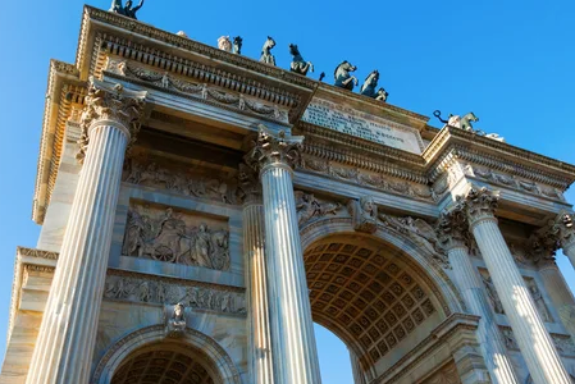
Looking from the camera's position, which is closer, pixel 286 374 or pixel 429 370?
pixel 286 374

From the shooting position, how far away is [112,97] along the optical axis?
1374cm

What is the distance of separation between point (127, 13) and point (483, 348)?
48.3 feet

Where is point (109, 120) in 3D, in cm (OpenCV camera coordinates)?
(-438, -175, 1339)

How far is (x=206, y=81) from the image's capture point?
15.8 metres

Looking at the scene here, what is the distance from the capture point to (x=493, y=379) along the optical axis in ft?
50.1

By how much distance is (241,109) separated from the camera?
1570 cm

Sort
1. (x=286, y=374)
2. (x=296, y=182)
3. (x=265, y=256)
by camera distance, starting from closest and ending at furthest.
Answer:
(x=286, y=374), (x=265, y=256), (x=296, y=182)

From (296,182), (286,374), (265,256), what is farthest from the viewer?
(296,182)

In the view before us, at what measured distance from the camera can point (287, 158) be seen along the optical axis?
602 inches

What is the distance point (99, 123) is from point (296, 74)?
6332 mm

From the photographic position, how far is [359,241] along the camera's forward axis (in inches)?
706

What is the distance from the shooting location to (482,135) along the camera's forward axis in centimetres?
2074

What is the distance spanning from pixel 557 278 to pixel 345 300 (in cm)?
830

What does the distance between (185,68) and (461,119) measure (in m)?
12.1

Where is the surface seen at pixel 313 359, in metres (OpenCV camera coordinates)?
(0.56, 3.62, 11.43)

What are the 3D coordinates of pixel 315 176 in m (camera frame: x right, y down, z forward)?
(0.95, -0.53, 17.74)

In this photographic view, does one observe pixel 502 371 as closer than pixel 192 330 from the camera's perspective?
No

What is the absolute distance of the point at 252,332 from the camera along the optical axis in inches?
501

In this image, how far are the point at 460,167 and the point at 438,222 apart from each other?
7.12 ft

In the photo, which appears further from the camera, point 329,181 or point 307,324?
point 329,181

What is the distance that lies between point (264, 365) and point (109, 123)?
6.94 m

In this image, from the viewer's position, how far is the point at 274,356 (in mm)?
11849
